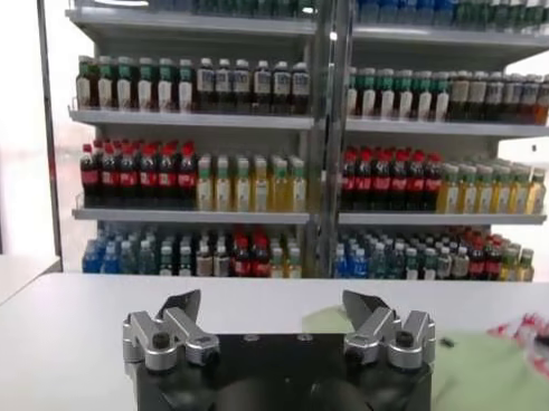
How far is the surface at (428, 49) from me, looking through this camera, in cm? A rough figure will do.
Around 154 cm
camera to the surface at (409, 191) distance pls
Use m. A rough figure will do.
Around 1.46 m
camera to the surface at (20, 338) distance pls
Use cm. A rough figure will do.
Around 40 cm
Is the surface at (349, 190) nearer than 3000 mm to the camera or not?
Yes
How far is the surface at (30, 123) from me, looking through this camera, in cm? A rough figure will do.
Around 167 cm
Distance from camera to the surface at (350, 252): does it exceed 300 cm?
No
